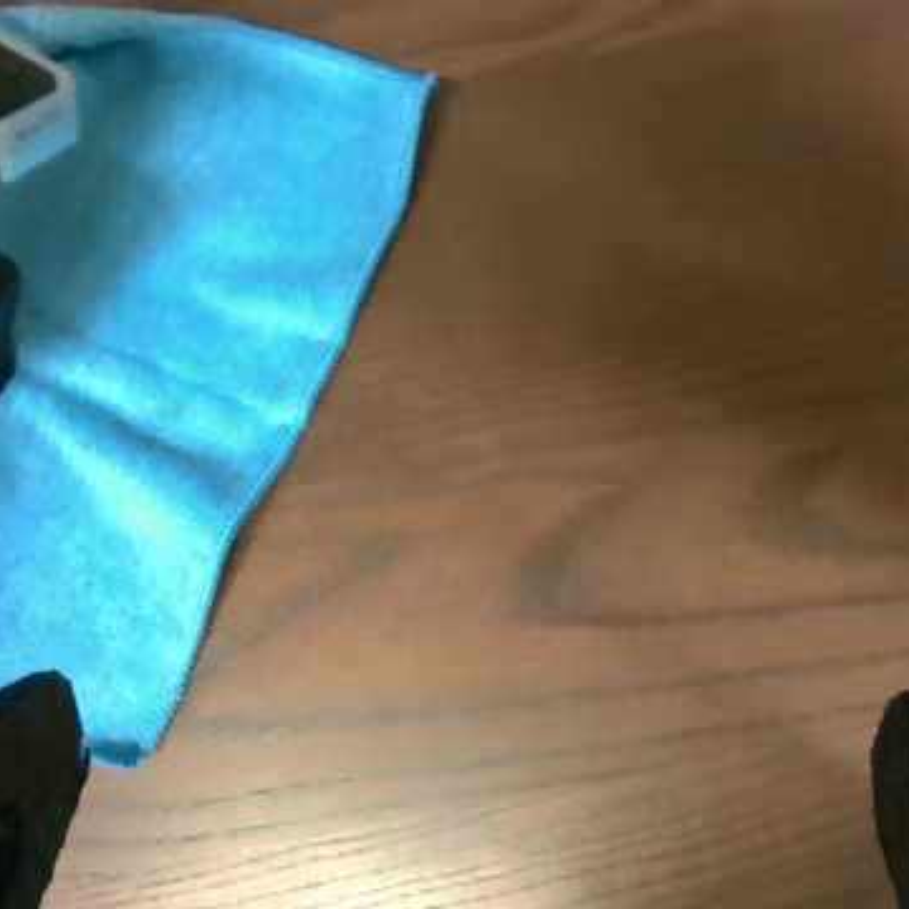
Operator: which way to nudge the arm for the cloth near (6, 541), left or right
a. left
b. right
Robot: a
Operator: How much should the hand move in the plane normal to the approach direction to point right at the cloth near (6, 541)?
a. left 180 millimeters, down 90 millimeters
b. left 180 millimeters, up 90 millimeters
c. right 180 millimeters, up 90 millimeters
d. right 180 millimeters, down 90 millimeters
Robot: a
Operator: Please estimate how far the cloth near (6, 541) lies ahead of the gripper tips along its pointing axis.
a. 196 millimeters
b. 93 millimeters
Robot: a
